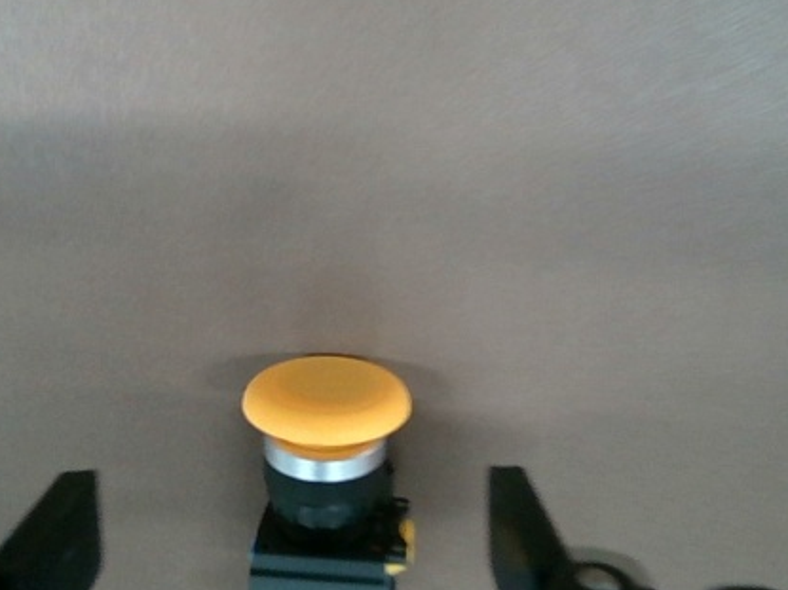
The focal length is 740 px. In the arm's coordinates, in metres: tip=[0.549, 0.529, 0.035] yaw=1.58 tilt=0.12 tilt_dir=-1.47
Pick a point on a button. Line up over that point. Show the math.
Button: at (325, 492)
Going straight down, the gripper lands at: (296, 481)
Gap right in the picture ≈ 0.007 m
Gap up in the picture ≈ -0.003 m
Picture right, in the arm's axes = (cos(yaw), sin(yaw)) = (cos(1.58), sin(1.58)) = (-0.009, 1.000)
Picture up, in the arm's axes = (-sin(yaw), cos(yaw)) = (-1.000, -0.009)
Move = gap right × picture right + gap up × picture up = 0.007 × (-0.009, 1.000) + (-0.003) × (-1.000, -0.009) = (0.003, 0.007) m
New position = tip + move = (0.549, 0.529) + (0.003, 0.007) = (0.552, 0.536) m
Distance to move = √(0.003² + 0.007²) = 0.008 m
Lined up to begin with (within 0.02 m)? 0.008 < 0.02, so yes
